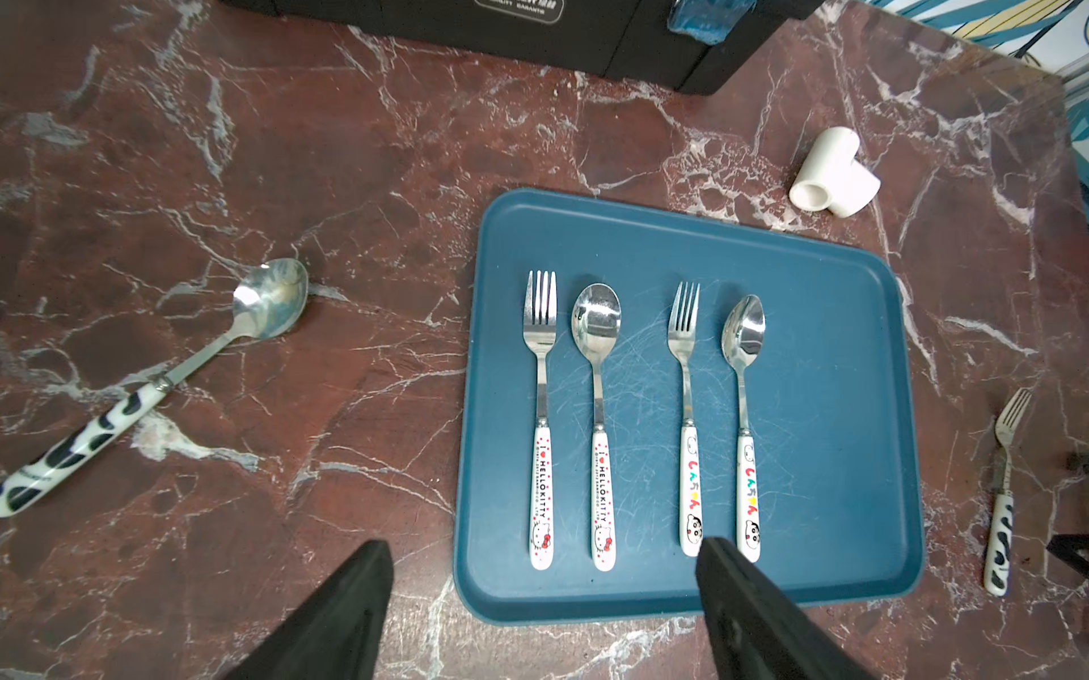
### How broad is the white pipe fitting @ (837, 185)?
Something like 63 mm.

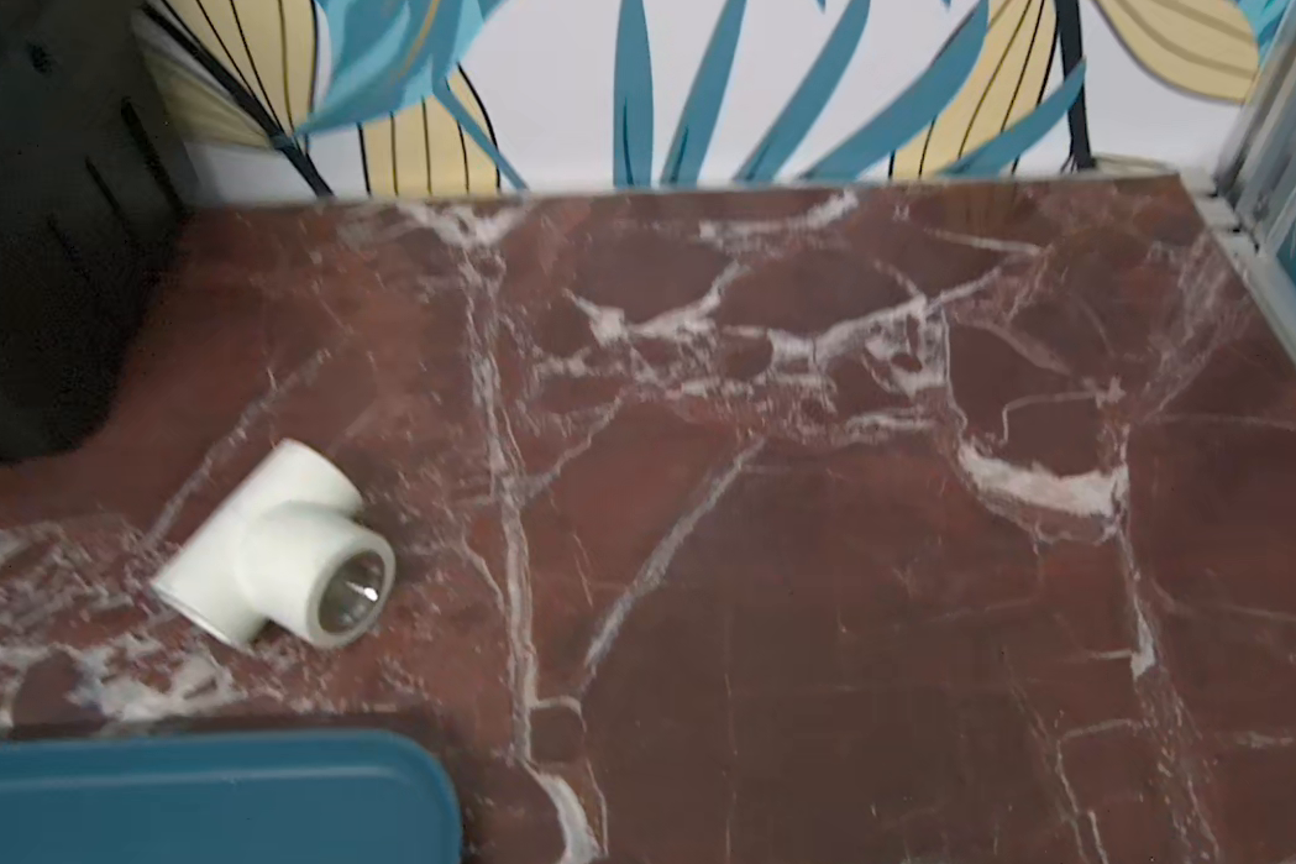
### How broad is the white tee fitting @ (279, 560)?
Something like 60 mm.

